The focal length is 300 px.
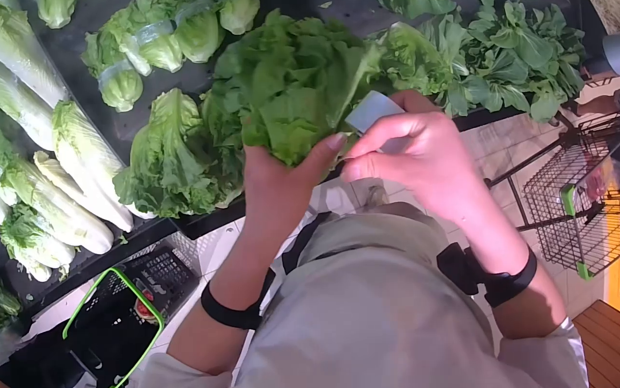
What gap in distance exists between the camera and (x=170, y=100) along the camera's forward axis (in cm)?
47.2

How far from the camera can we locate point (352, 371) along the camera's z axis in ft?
0.71

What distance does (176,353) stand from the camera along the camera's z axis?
0.986ft

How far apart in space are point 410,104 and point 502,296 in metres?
0.21

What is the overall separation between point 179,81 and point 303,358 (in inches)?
20.80

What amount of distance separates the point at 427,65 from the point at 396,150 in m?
0.30

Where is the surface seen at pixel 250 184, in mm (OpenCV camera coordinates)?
(-60, -10, 296)

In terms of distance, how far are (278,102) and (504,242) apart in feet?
0.74

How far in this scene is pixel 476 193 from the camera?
0.21m

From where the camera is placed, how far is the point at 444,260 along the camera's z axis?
0.30m

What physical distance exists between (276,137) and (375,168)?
94mm

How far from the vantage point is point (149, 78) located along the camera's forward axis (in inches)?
20.53

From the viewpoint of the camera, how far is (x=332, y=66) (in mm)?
246

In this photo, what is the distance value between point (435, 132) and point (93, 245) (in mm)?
829

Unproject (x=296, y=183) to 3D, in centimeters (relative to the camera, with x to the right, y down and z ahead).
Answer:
(-1.3, -1.0, 28.8)

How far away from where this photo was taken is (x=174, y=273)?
138.8cm

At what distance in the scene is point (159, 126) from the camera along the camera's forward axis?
0.46 meters

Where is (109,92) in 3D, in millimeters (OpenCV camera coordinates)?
(-382, -211, 456)
